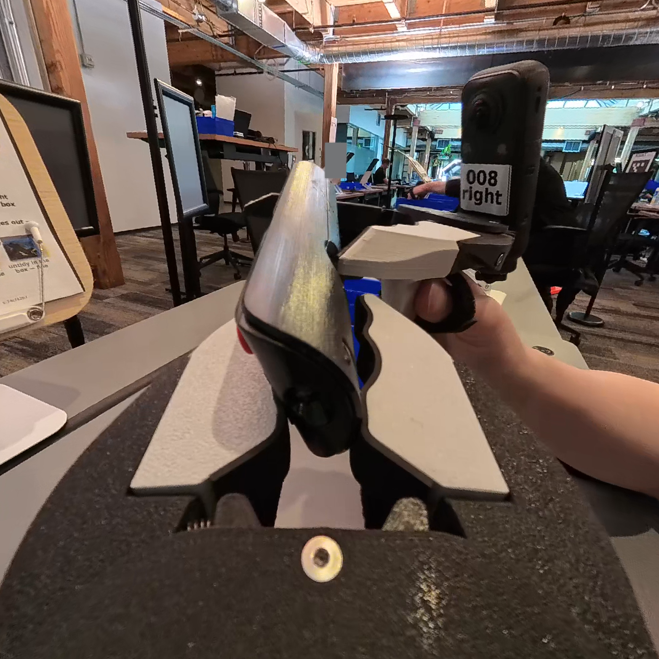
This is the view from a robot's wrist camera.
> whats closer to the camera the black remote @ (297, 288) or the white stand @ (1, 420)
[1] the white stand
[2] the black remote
[2]
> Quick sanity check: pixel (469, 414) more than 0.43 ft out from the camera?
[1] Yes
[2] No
[2]
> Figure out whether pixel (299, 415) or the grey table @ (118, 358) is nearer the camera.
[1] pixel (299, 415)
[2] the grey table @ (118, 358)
[1]
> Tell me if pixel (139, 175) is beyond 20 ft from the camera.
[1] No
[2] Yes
[1]
